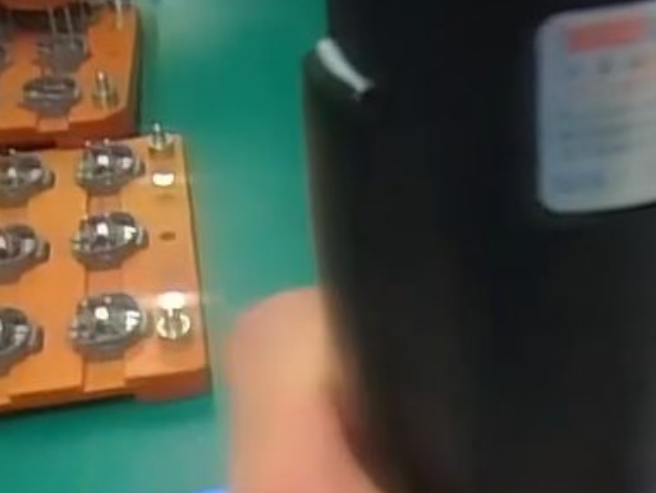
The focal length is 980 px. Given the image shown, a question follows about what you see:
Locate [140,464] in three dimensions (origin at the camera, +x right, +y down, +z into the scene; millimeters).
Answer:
(-69, 79, 356)

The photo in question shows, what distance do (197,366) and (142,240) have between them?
0.072 metres

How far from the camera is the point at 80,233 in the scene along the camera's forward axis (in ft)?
1.302

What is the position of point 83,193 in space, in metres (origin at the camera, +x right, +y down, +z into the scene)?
(-0.108, -0.023, 0.423)

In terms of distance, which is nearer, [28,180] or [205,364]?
[205,364]

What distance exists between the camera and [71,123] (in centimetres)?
43.9

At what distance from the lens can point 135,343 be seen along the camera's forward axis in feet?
1.133

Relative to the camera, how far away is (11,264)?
382 mm

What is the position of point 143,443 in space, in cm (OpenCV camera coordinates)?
(-6.7, 7.2, 35.5)

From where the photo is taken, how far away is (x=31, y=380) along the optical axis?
1.115 feet

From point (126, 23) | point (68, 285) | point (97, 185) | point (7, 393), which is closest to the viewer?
point (7, 393)

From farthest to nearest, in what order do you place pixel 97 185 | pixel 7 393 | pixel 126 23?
1. pixel 126 23
2. pixel 97 185
3. pixel 7 393

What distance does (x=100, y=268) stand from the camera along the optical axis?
1.259 ft

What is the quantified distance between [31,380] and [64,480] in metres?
0.041

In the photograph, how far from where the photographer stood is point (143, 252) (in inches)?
15.19

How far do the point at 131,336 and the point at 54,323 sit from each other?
32 millimetres

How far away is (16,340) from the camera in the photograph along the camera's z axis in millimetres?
348

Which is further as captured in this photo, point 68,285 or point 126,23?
point 126,23

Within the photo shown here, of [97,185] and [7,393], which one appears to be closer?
[7,393]

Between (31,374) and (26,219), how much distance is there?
0.299 ft

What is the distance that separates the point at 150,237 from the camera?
39.5 cm

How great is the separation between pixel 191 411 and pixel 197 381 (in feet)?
0.058

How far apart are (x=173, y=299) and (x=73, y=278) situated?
1.67 inches
